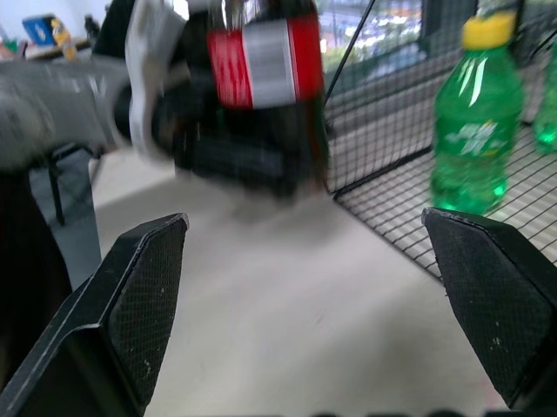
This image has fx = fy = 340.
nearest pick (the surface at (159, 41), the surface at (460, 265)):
the surface at (460, 265)
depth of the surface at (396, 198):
12.9 inches
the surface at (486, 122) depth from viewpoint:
9.5 inches
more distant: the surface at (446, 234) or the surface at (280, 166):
the surface at (280, 166)
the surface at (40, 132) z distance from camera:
9.6 inches
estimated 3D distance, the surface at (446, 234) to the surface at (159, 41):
6.1 inches
